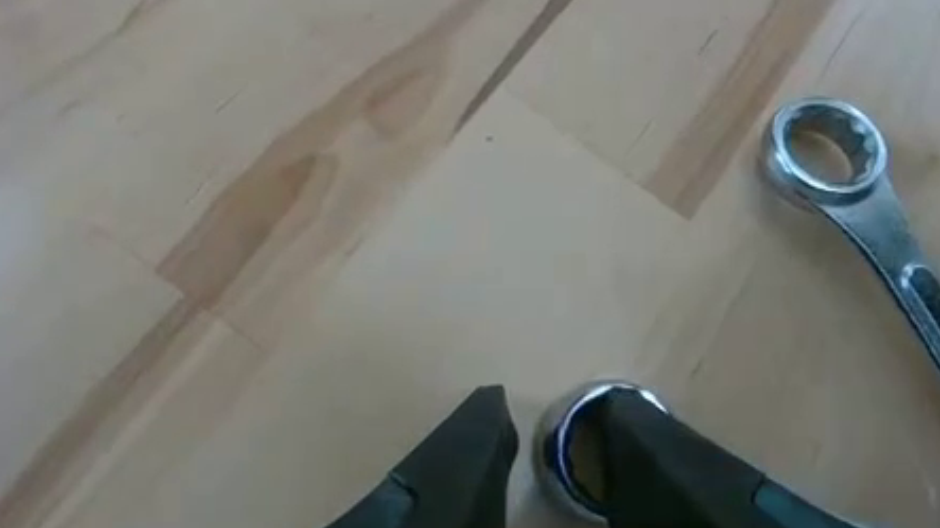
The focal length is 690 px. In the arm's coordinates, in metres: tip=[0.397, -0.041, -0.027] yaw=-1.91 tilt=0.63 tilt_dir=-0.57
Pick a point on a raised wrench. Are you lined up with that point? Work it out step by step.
Raised wrench: at (597, 437)
Where the gripper would land if lowered straight down: (546, 422)
Offset right in the picture ≈ 0.005 m
Offset up in the picture ≈ -0.003 m
Picture right, in the arm's axes = (cos(yaw), sin(yaw)) = (cos(-1.91), sin(-1.91)) = (-0.333, -0.943)
Picture up, in the arm's axes = (-sin(yaw), cos(yaw)) = (0.943, -0.333)
Move = offset right · picture right + offset up · picture up = 0.005 · (-0.333, -0.943) + (-0.003) · (0.943, -0.333) = (-0.004, -0.004) m
Target = tip + move = (0.397, -0.041) + (-0.004, -0.004) = (0.393, -0.045) m
Distance to move = √((-0.004)² + (-0.004)²) = 0.006 m
Lined up (within 0.02 m)? 0.006 < 0.02, so yes
